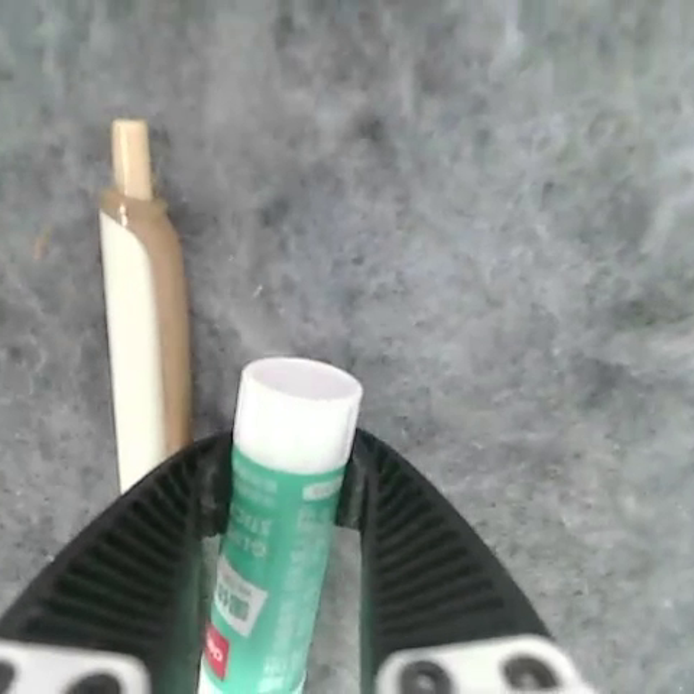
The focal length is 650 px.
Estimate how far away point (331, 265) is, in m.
0.118
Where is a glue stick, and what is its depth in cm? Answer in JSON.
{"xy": [282, 558], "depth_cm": 11.6}
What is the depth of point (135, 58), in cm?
10.6
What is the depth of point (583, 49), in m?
0.108
